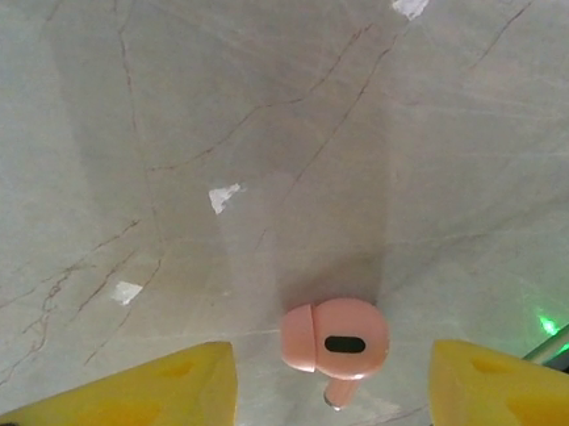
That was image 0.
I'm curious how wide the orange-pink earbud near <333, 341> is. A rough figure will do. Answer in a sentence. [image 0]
It's about 0.02 metres across.

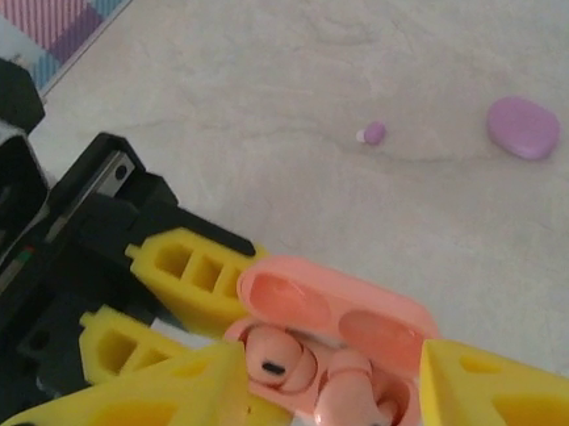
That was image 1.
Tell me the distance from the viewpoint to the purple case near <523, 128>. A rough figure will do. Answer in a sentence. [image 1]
I'd say 0.42 metres.

